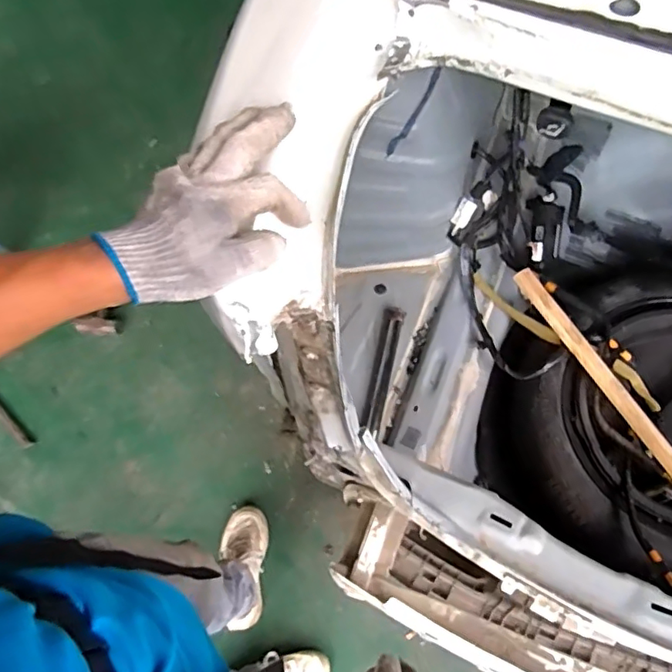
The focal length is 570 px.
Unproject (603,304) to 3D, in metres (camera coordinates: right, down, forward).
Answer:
(0.479, -0.055, 0.989)

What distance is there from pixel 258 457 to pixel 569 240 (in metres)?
0.894

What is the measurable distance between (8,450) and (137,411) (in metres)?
0.351

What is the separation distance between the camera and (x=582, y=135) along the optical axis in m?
1.238

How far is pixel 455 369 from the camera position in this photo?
97.8 centimetres

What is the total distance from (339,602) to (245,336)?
997mm

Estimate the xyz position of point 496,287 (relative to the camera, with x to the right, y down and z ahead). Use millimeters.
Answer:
(303, -87, 1064)

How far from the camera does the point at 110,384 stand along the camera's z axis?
1.577 meters

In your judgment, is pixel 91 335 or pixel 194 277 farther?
pixel 91 335

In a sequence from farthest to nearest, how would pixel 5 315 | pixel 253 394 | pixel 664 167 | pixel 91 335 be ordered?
pixel 91 335 > pixel 253 394 > pixel 664 167 > pixel 5 315

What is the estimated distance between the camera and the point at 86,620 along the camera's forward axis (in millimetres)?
393

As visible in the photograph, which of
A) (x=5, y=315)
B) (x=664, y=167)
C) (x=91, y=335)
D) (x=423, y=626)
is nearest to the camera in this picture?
(x=5, y=315)

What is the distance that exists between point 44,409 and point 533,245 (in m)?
1.306

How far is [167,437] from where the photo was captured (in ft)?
4.906

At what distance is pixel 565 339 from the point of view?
94.3 centimetres

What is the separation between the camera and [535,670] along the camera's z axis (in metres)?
0.737

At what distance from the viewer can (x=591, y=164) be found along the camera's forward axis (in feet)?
3.987

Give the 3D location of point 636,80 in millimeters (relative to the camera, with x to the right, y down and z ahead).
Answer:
(232, -194, 448)

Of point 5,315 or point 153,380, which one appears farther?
point 153,380

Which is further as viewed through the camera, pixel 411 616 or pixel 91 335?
pixel 91 335

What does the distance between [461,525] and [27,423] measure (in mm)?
1338

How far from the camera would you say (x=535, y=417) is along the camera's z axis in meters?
0.944

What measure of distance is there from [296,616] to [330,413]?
86.1 cm
